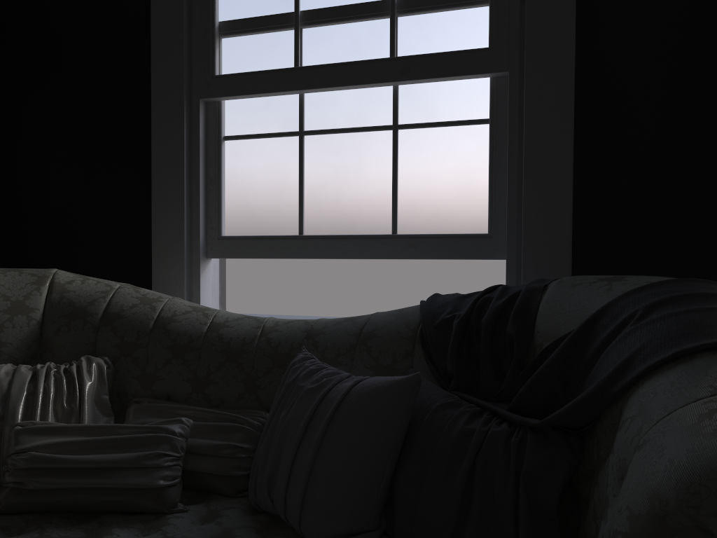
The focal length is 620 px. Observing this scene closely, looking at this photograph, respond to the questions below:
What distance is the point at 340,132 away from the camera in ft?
8.79

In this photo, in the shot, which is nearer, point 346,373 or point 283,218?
point 346,373

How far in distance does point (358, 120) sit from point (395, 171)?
286 mm

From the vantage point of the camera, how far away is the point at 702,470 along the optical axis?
0.82m

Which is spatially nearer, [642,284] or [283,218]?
[642,284]

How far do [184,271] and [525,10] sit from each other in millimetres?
1788

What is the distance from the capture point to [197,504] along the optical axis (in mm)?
1887

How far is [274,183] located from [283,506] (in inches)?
61.5

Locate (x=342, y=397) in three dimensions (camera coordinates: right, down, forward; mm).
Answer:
(-42, 309, 1651)

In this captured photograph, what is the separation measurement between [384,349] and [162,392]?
2.68 feet

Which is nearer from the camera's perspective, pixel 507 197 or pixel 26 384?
pixel 26 384

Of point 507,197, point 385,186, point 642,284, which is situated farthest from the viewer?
point 385,186

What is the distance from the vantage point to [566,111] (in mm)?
2287

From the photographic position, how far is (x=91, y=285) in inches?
94.5

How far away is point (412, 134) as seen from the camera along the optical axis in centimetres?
258

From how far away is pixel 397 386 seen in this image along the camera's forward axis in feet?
5.24

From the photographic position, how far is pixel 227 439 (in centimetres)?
193

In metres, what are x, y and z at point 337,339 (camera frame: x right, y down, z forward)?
(-0.07, 0.19, 2.08)

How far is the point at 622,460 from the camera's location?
1.10 m

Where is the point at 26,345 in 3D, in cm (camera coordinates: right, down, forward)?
(-120, 23, 224)

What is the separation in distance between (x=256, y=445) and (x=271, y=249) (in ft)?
3.47

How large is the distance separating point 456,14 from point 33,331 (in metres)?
2.01

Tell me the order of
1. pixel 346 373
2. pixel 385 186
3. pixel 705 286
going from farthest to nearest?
pixel 385 186
pixel 346 373
pixel 705 286
